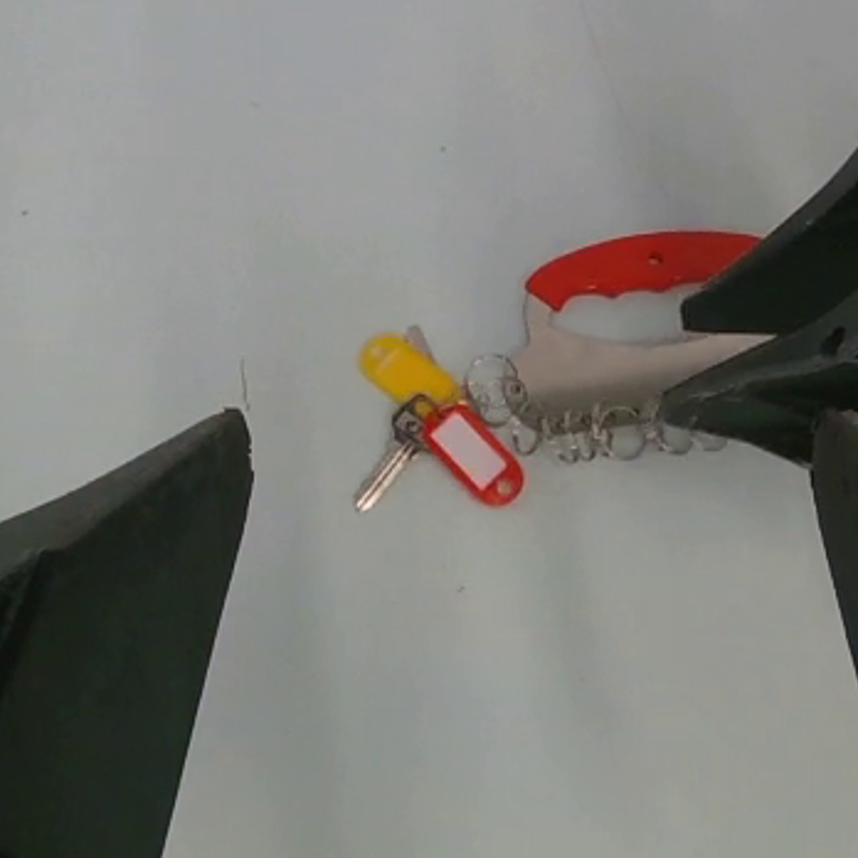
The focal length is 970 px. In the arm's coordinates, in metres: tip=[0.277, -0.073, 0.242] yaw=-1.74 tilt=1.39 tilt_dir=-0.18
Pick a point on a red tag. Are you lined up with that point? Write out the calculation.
Red tag: at (462, 442)
Where the gripper would land if lowered vertically: (506, 675)
Gap right in the picture ~ -0.018 m
Gap up in the picture ~ 0.088 m
Picture right, in the arm's axes = (cos(yaw), sin(yaw)) = (cos(-1.74), sin(-1.74)) = (-0.168, -0.986)
Picture up, in the arm's axes = (-sin(yaw), cos(yaw)) = (0.986, -0.168)
Move = gap right * picture right + gap up * picture up = -0.018 * (-0.168, -0.986) + 0.088 * (0.986, -0.168) = (0.090, 0.003) m
New position = tip + move = (0.277, -0.073) + (0.090, 0.003) = (0.367, -0.070) m
Length of the move = sqrt(0.090**2 + 0.003**2) = 0.090 m
Lined up (within 0.02 m)? 0.090 >= 0.02, so no
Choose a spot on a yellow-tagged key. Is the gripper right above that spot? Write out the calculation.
Yellow-tagged key: at (390, 361)
Where the gripper would land if lowered vertically: (506, 675)
Gap right in the picture ~ -0.048 m
Gap up in the picture ~ 0.123 m
Picture right, in the arm's axes = (cos(yaw), sin(yaw)) = (cos(-1.74), sin(-1.74)) = (-0.168, -0.986)
Picture up, in the arm's axes = (-sin(yaw), cos(yaw)) = (0.986, -0.168)
Move = gap right * picture right + gap up * picture up = -0.048 * (-0.168, -0.986) + 0.123 * (0.986, -0.168) = (0.129, 0.027) m
New position = tip + move = (0.277, -0.073) + (0.129, 0.027) = (0.406, -0.046) m
Length of the move = sqrt(0.129**2 + 0.027**2) = 0.132 m
Lined up (within 0.02 m)? 0.132 >= 0.02, so no
